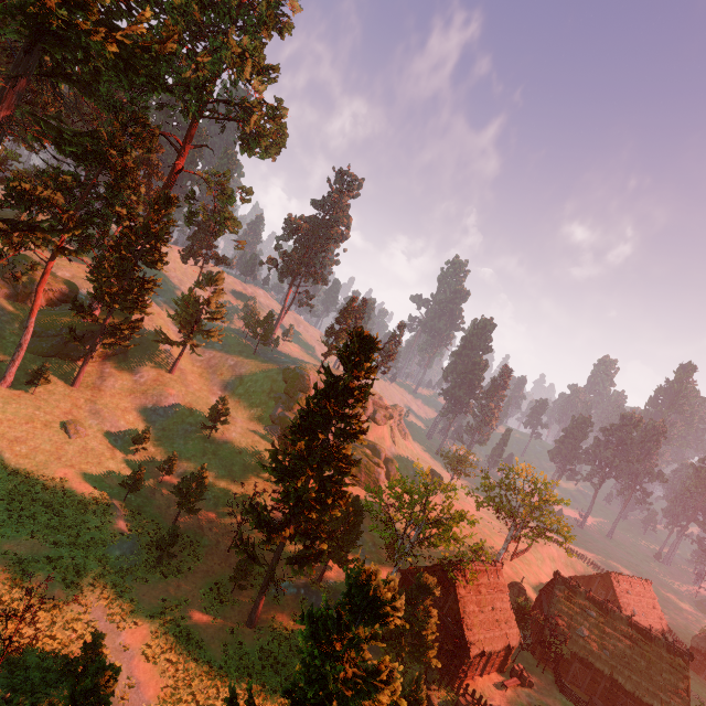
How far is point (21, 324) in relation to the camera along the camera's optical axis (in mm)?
42656

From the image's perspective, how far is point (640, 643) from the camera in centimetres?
3597

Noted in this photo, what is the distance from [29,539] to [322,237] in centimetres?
6649

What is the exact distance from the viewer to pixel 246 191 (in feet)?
160

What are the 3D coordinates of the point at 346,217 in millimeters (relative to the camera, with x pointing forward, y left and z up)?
(75750, 1302, 28998)

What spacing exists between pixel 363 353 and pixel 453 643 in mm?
25533

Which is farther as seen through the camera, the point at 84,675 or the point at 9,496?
the point at 9,496

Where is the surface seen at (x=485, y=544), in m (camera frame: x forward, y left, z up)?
(58.72, -22.11, -31.84)

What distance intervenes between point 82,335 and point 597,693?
66.4 m

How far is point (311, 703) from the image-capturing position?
13.4 meters

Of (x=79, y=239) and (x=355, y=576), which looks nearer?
(x=355, y=576)

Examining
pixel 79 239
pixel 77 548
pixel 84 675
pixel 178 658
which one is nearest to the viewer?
pixel 84 675

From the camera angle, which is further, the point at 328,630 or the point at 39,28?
the point at 39,28

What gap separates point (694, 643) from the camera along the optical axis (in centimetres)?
5075

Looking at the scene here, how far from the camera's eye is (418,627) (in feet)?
86.1

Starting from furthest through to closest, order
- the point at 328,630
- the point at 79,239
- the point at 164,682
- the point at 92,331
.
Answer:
the point at 92,331, the point at 79,239, the point at 164,682, the point at 328,630

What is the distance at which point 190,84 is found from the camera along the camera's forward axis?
128 ft

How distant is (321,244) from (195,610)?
224 feet

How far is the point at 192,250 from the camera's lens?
67.1 metres

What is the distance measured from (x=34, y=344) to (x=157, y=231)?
20.1 meters

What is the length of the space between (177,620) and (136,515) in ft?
33.3

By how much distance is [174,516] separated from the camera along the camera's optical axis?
112 ft

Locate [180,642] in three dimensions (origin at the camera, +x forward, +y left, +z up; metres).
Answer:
(24.25, 11.86, -19.89)
